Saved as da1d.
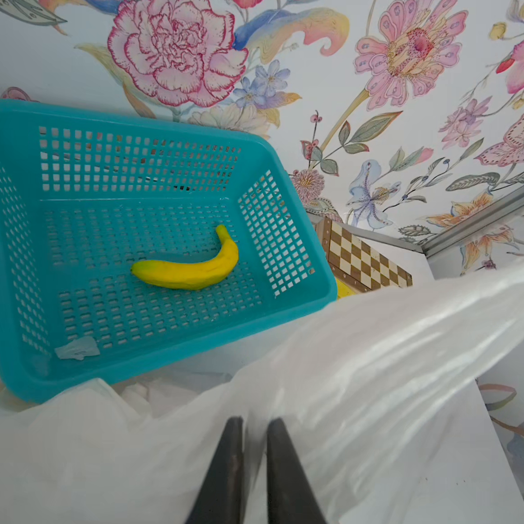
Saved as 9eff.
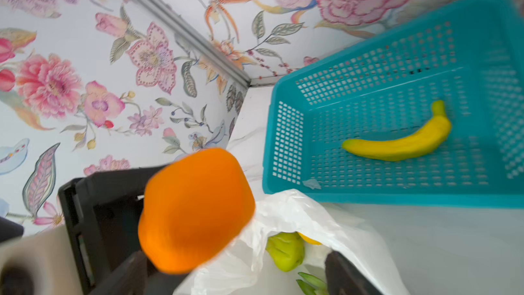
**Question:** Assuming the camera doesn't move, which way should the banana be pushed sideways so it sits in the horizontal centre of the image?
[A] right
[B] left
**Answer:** B

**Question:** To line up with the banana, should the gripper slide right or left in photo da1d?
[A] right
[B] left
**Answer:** B

